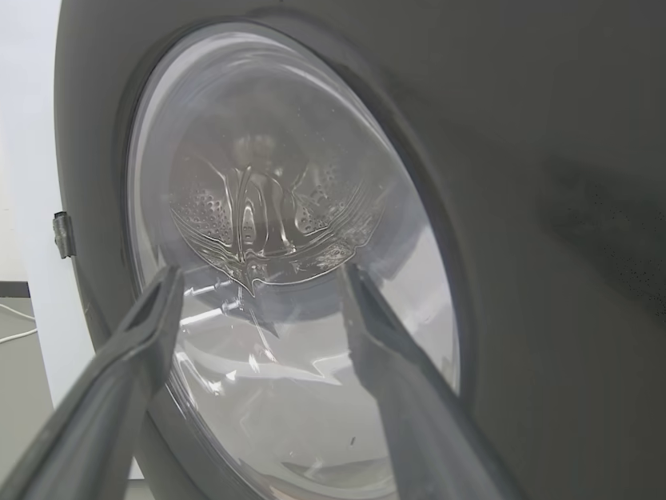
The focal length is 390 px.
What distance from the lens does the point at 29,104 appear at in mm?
325

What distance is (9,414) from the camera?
651 millimetres

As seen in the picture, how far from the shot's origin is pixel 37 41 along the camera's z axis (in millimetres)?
308

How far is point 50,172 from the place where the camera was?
0.35 m

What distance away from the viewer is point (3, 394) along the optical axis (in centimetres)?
68.6

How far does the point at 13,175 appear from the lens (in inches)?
13.63

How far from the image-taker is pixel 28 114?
329mm

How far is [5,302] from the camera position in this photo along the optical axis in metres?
0.95

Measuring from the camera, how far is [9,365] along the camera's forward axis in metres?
0.76
